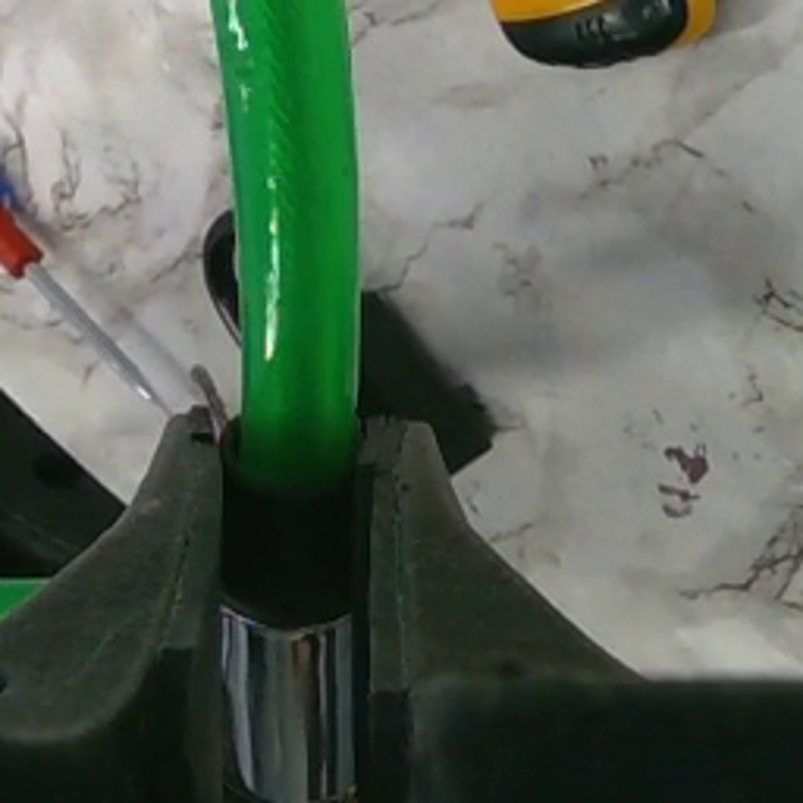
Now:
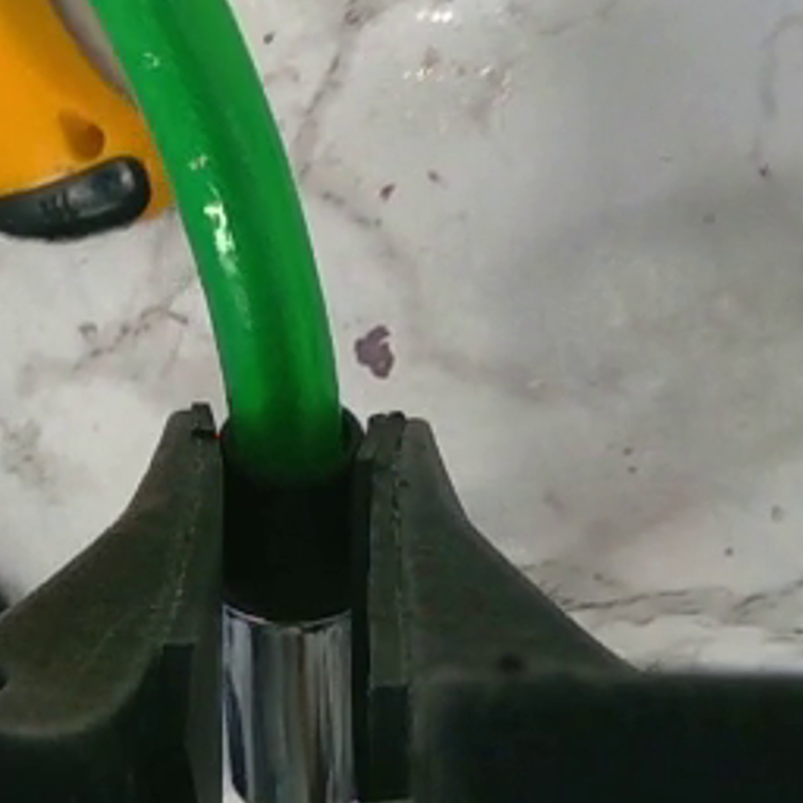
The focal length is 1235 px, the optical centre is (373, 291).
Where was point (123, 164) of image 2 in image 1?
out of view
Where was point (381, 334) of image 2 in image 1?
out of view
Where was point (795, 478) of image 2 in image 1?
out of view
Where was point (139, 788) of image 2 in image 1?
on the gripper
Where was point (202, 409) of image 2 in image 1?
on the gripper
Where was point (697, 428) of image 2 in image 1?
out of view
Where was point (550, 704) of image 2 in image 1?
on the gripper
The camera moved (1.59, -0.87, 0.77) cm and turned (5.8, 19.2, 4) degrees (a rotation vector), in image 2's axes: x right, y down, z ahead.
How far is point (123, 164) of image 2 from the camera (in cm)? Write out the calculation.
Same point in image 1: out of view, so can't triangulate
Depth by eye ≈ 20.2 cm
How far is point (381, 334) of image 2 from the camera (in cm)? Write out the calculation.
Same point in image 1: out of view, so can't triangulate
Depth by eye ≈ 21.9 cm
